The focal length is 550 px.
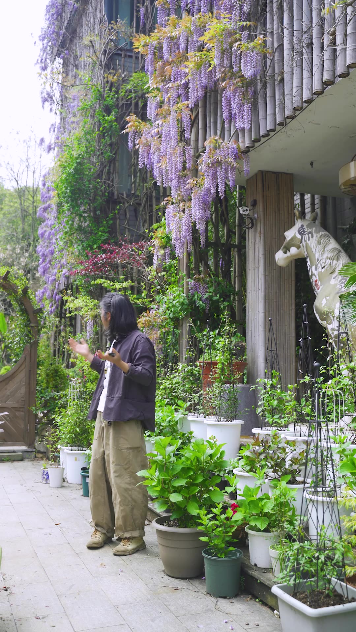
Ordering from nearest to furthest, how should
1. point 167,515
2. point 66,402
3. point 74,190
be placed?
point 167,515 → point 66,402 → point 74,190

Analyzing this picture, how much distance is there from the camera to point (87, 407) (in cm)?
648

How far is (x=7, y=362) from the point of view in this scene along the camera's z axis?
16.8m

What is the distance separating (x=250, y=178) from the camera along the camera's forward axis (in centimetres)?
558

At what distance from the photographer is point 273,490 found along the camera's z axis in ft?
9.80

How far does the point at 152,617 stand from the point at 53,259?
9.56m

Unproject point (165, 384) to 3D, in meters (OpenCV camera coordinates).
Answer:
(-0.12, 0.67, 5.38)

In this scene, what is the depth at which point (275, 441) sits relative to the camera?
3.26 m

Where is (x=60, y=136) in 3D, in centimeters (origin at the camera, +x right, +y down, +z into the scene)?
(-270, -411, 1257)

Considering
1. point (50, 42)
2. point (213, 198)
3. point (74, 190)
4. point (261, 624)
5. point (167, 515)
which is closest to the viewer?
point (261, 624)

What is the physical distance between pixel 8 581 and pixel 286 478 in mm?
1740

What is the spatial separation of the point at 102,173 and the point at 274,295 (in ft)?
20.9

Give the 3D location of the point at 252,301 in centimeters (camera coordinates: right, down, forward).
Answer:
(73, -15, 539)

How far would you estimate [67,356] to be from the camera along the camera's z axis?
482 inches

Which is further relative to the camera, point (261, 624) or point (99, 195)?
point (99, 195)

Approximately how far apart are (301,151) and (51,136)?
32.6 feet

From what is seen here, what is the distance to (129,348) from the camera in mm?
3750

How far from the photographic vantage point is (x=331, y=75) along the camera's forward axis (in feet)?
11.7

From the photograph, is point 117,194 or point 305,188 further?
point 117,194

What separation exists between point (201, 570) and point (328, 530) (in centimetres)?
101

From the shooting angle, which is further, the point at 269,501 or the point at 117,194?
the point at 117,194

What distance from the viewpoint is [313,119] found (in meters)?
4.32

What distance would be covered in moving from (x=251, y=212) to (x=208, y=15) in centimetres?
194
